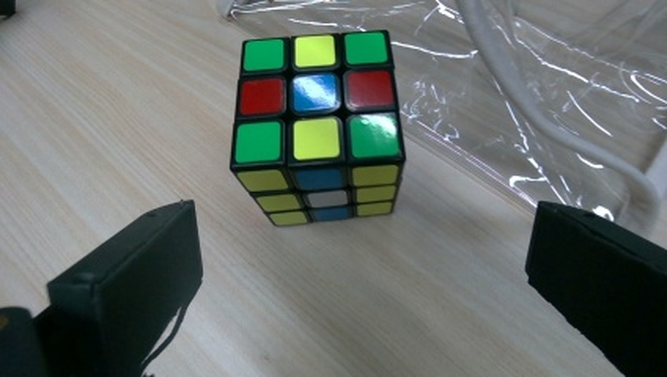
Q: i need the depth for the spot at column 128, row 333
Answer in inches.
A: Approximately 2.4 in
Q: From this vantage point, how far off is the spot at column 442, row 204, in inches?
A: Approximately 6.2 in
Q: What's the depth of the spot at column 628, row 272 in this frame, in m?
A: Approximately 0.062 m
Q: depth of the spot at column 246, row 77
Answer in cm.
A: Approximately 12.2 cm
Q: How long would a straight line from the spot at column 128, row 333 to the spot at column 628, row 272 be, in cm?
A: Approximately 9.1 cm
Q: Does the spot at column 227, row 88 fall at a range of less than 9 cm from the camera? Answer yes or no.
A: No
